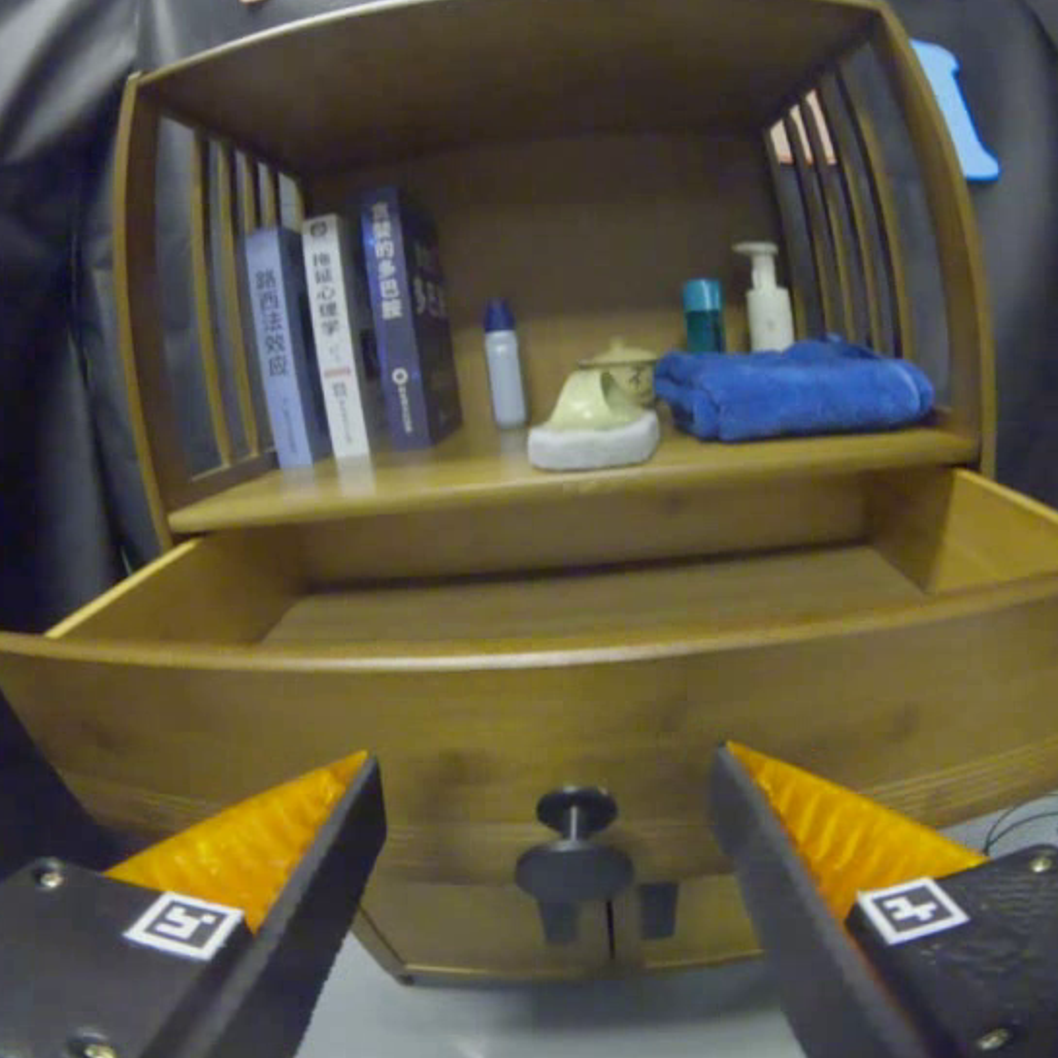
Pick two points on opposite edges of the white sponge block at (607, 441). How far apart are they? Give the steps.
Real size ≈ 7.9 cm
Opposite edges: (529, 452), (660, 435)
Apparent size = √((660 - 529)² + (452 - 435)²) = 132 px
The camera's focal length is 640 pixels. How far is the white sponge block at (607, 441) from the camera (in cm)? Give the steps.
Distance from the camera = focal length · real size / apparent size = 640 · 7.9 / 132 = 38.3 cm
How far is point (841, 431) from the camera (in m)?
0.392
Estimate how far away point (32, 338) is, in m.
0.561
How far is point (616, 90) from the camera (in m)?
0.468
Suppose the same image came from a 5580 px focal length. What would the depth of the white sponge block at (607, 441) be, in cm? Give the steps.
Distance from the camera = focal length · real size / apparent size = 5580 · 7.9 / 132 = 334.0 cm
